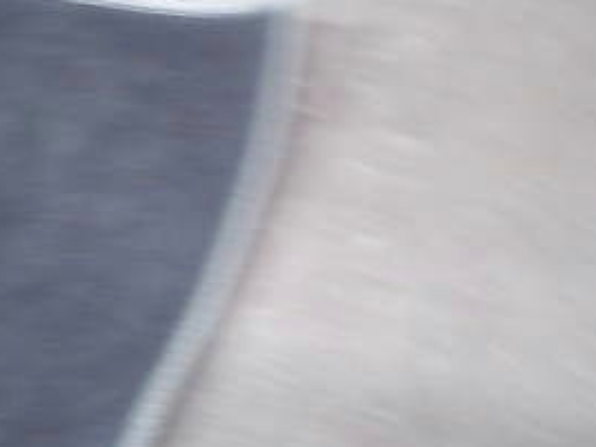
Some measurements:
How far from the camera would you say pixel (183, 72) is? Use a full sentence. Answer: The estimated depth of pixel (183, 72) from the camera is 39.0 centimeters.
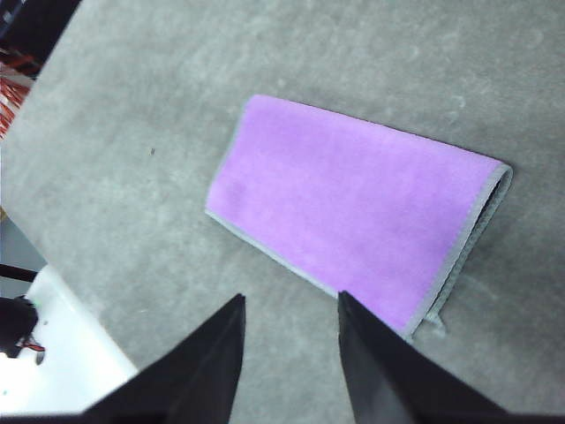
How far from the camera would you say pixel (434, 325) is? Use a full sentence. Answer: The estimated depth of pixel (434, 325) from the camera is 24.6 centimeters.
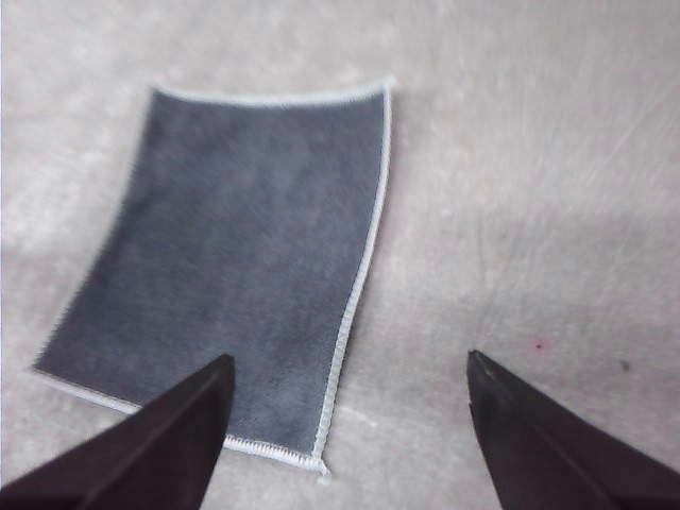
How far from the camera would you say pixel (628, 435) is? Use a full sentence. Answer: The estimated depth of pixel (628, 435) from the camera is 21.1 centimeters.
